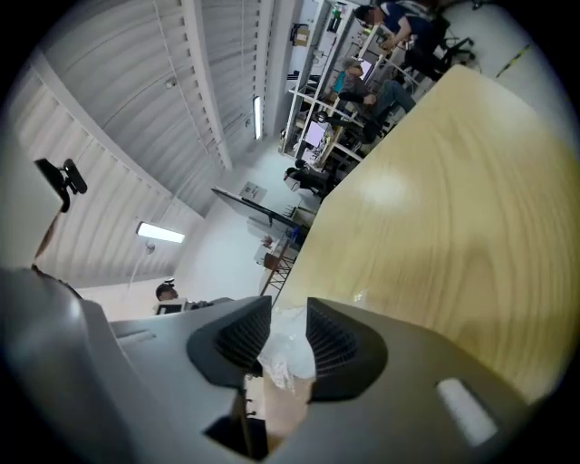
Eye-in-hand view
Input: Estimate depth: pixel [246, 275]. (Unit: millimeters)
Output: Roughly 3142 mm from the viewpoint.
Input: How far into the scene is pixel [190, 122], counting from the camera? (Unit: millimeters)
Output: Roughly 1611 mm.
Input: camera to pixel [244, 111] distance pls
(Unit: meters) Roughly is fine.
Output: About 2.67 m from the camera.
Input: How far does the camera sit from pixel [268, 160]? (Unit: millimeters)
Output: Pixel [268, 160] sits about 3828 mm away.
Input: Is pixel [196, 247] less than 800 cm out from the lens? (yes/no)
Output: yes
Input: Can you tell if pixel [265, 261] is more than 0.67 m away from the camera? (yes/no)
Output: yes
